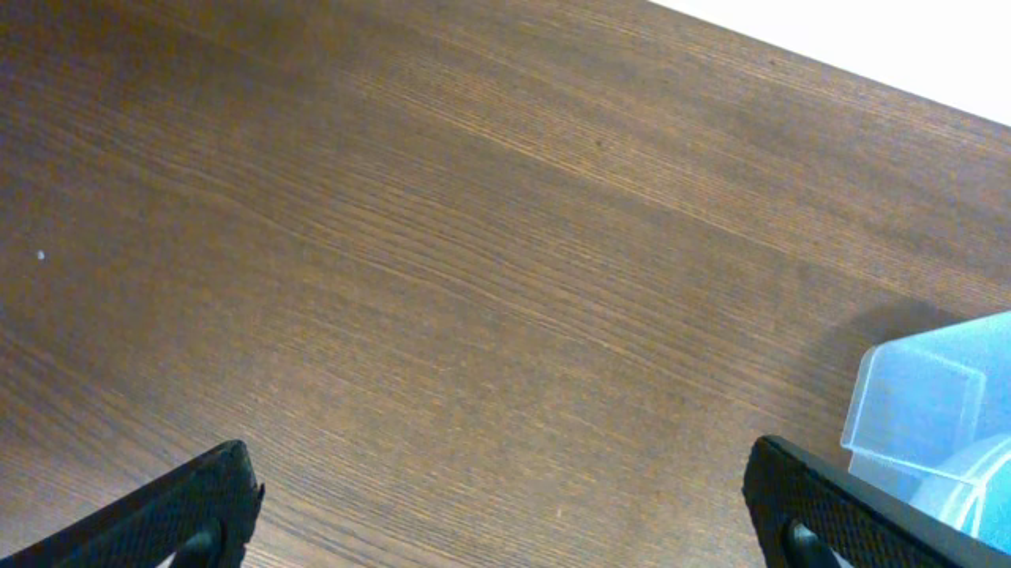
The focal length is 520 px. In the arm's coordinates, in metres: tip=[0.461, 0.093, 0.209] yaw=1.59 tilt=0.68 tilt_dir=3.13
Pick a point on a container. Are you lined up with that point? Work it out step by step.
Container: pixel (928, 420)
Going straight down, the gripper lands at: (495, 423)
Offset right in the image: about 0.261 m
Offset up in the image: about 0.003 m
Image right, in the arm's axes = (cos(yaw), sin(yaw)) = (cos(1.59), sin(1.59)) = (-0.019, 1.000)
Image up, in the arm's axes = (-sin(yaw), cos(yaw)) = (-1.000, -0.019)
Move = offset right * image right + offset up * image up = 0.261 * (-0.019, 1.000) + 0.003 * (-1.000, -0.019) = (-0.008, 0.261) m
New position = tip + move = (0.461, 0.093) + (-0.008, 0.261) = (0.453, 0.354) m
Length of the move = sqrt((-0.008)^2 + 0.261^2) = 0.261 m
Lined up (within 0.02 m)? 0.261 >= 0.02, so no
